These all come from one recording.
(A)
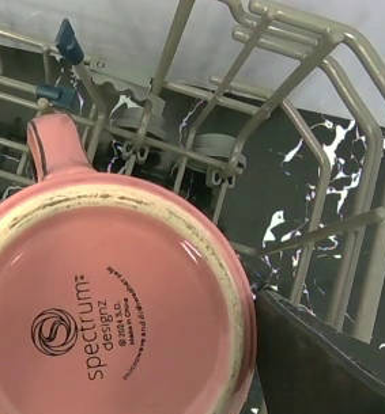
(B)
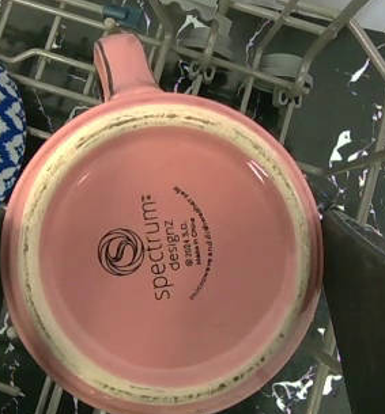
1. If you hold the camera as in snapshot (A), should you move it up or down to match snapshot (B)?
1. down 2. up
1.
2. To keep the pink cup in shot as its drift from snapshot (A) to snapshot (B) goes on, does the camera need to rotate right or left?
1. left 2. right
2.
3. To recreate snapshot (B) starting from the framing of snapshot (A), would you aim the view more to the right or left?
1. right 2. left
2.
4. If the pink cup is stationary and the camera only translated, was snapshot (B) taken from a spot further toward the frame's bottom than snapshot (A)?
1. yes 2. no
1.
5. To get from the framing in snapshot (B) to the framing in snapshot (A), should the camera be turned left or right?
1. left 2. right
2.
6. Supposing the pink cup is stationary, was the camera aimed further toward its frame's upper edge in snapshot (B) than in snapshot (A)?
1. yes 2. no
2.
